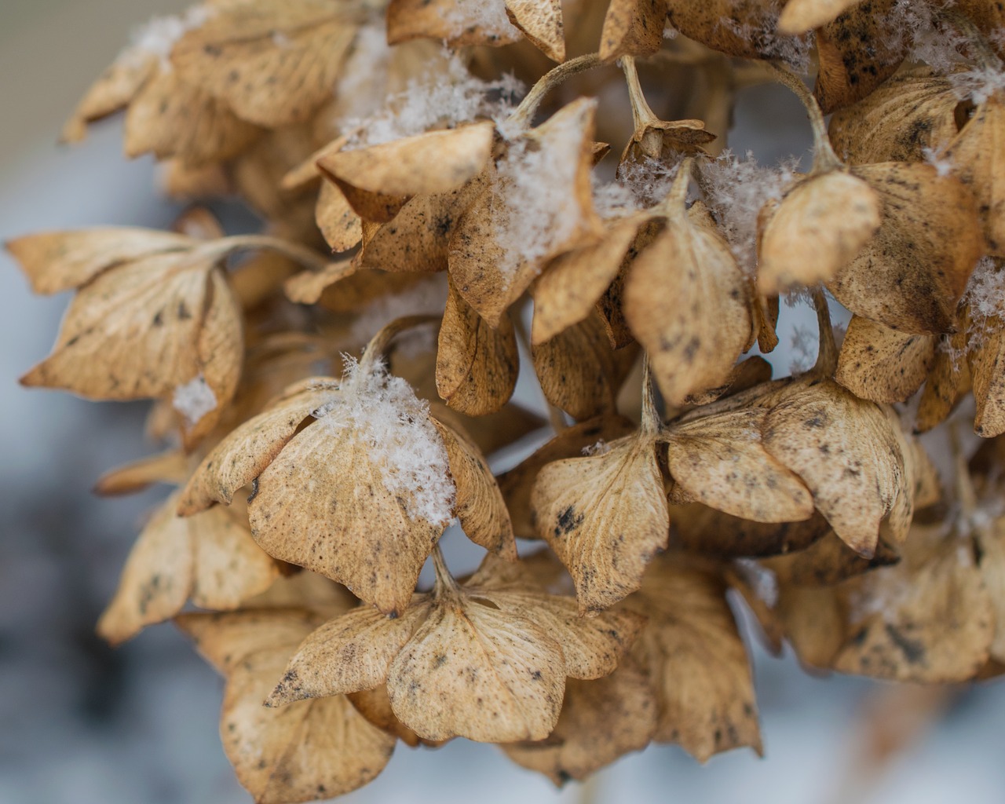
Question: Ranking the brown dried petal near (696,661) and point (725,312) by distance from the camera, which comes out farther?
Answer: The brown dried petal near (696,661)

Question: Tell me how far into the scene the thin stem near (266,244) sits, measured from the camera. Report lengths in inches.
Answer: 4.7 inches

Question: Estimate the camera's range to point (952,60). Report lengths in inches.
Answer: 3.9 inches

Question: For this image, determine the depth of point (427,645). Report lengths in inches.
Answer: 3.9 inches

